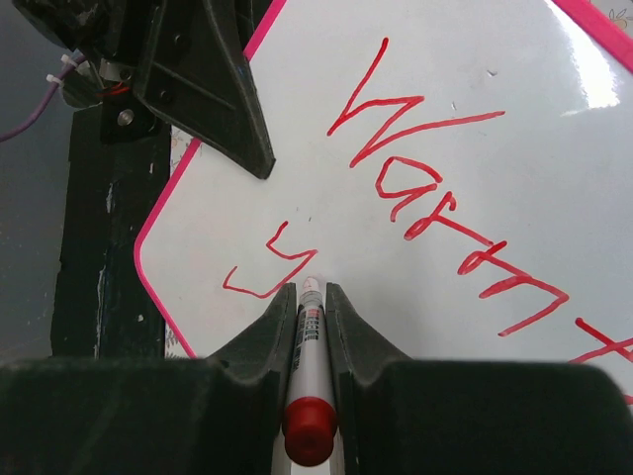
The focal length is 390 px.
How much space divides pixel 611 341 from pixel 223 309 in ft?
0.629

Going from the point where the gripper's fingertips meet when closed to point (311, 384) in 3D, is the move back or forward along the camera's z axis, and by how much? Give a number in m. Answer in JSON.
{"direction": "back", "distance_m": 0.068}

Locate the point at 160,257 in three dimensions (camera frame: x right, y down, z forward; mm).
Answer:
(-106, 11, 264)

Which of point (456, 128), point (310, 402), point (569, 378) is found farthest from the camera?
point (456, 128)

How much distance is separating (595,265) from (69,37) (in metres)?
0.411

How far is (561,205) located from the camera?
13.5 cm

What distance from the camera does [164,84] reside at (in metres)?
0.203

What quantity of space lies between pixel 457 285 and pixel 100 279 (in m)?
0.335

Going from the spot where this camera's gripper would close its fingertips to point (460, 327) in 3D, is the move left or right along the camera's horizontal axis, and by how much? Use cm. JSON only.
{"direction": "right", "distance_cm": 6.1}

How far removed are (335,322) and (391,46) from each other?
11.4cm

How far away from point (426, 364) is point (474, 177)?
129 millimetres

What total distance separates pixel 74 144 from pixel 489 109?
1.440ft

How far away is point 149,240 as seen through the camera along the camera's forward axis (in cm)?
26.8

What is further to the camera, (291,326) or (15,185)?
(15,185)

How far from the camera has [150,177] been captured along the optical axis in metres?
0.387

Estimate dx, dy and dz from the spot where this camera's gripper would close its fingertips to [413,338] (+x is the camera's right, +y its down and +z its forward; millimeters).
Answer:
(45, 24, 24)

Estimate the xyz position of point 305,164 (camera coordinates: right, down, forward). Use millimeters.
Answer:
(-6, -37, 188)

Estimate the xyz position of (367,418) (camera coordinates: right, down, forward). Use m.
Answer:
(0.006, 0.022, 0.048)

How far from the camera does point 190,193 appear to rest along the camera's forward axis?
9.27 inches

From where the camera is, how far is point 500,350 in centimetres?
15.3

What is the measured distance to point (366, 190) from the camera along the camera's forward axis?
6.83 inches

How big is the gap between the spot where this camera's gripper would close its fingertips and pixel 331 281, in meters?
0.044

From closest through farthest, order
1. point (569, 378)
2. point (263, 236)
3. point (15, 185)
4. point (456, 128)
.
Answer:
point (569, 378) → point (456, 128) → point (263, 236) → point (15, 185)

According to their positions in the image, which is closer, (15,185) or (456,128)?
(456,128)

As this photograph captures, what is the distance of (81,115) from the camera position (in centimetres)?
43.5

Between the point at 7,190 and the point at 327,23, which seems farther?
the point at 7,190

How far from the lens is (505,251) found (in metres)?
0.147
